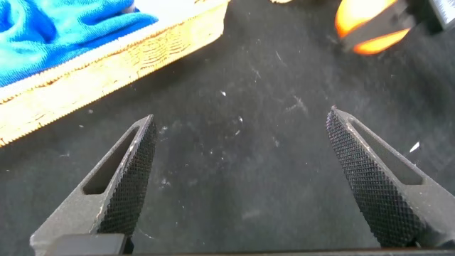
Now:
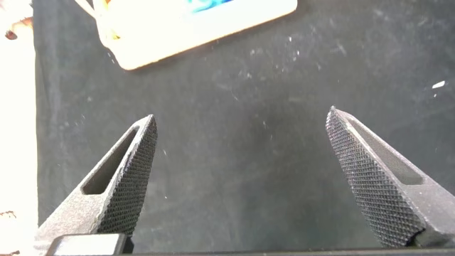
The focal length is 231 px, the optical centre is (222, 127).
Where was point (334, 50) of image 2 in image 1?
[291, 108]
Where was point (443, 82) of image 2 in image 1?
[418, 143]
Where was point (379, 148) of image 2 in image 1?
on the gripper
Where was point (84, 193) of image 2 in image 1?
on the gripper
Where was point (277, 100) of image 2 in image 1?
[225, 226]
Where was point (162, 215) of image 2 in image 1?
out of view
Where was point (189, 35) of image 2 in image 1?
[13, 120]
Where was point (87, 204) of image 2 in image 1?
on the gripper
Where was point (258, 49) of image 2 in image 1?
[174, 122]
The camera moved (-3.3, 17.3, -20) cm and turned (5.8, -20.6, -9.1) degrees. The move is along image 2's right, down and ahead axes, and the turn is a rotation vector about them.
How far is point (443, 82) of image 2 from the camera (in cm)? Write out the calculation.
In image 1: (418, 143)
Lens distortion: small
Without the rotation = (418, 143) rotated by (-5.8, 20.6, 9.1) degrees = (635, 242)
Disparity in x = 635 − 443 = 192 px
Pixels from centre = 635 − 222 = 413 px
Depth = (focal length × move right − pixels from centre × move ahead) / disparity = (231 × (-3.3) − 413 × (-20)) / 192 = (-762.3 − (-8260)) / 192 = 7497.7 / 192 = 39.1 cm
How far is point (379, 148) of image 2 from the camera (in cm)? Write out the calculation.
In image 1: it moves with the camera, so can't triangulate
Depth by eye ≈ 9.2 cm
